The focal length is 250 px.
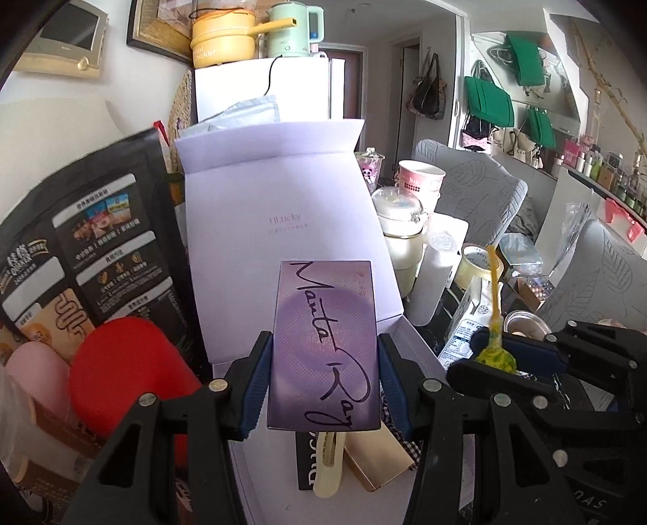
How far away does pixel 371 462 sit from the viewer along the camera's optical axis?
16.5 cm

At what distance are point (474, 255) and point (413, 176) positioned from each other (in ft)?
0.666

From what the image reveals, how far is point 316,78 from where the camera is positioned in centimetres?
64.7

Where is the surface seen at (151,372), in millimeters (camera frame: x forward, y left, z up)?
(119, 107, -62)

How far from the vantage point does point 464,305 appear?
236 millimetres

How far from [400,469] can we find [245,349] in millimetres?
188

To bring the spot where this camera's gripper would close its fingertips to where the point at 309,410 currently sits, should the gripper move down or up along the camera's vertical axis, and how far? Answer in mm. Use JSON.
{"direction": "down", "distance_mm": 24}

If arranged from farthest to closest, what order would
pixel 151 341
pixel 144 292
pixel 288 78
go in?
pixel 288 78, pixel 144 292, pixel 151 341

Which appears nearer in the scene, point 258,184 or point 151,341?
point 151,341

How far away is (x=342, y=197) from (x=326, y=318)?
0.207m

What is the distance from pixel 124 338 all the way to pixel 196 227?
151mm

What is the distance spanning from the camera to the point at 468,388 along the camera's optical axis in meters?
0.089

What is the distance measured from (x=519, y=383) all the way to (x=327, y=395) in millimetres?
83

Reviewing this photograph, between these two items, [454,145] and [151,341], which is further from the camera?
[454,145]

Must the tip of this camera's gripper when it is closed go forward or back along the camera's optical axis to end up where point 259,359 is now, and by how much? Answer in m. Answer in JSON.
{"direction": "back", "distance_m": 0.035}

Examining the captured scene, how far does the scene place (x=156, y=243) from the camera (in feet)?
0.607

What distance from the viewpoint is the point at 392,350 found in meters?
0.102

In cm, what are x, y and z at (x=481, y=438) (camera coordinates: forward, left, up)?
(5.7, -5.4, -5.6)

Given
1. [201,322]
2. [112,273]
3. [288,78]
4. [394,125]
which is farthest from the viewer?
[394,125]

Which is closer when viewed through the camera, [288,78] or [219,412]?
[219,412]

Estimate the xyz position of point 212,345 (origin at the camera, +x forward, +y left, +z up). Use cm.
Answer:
(22.6, 11.0, -7.3)

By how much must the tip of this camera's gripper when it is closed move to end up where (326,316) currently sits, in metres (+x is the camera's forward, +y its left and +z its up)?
(-0.012, -0.002, 0.014)

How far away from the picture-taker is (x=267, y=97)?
336mm

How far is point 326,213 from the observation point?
281 mm

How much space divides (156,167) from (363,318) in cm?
20.6

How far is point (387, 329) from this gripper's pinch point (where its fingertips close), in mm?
178

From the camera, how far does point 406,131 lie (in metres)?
2.411
